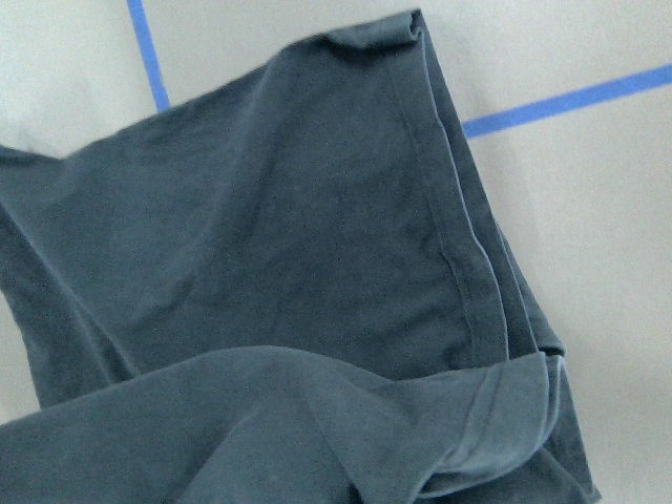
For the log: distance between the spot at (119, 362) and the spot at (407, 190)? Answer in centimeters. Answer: My estimate is 22.0 cm.
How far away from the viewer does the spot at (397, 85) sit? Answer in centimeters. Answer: The depth is 27.1 cm.
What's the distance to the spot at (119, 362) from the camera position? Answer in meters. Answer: Depth: 0.323 m.
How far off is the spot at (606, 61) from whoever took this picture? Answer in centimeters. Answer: The spot at (606, 61) sits about 26.0 cm away.
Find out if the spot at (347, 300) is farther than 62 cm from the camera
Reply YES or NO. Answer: NO.
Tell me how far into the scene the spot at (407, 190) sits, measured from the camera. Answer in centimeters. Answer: Looks like 28.1 cm.
